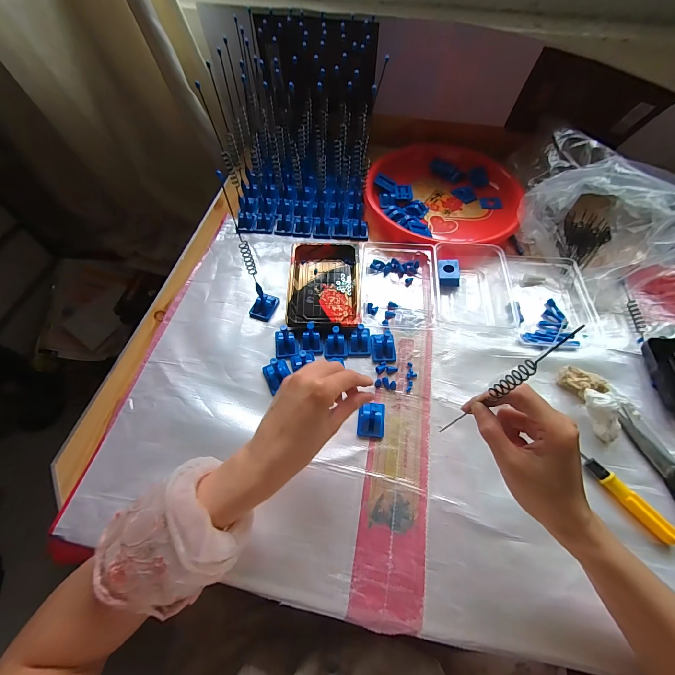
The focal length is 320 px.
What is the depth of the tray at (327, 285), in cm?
50.4
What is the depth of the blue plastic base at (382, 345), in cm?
45.6
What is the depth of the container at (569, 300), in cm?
49.8
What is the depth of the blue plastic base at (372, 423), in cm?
40.1
